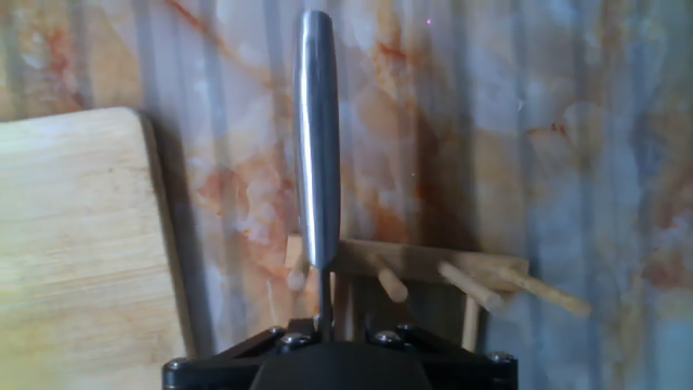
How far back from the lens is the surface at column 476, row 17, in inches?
12.0
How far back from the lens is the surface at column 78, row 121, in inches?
10.8
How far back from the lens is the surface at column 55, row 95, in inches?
11.4
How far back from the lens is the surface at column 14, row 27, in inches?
11.2
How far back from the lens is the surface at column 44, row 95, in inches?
11.4
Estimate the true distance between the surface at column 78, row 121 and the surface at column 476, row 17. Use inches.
9.5
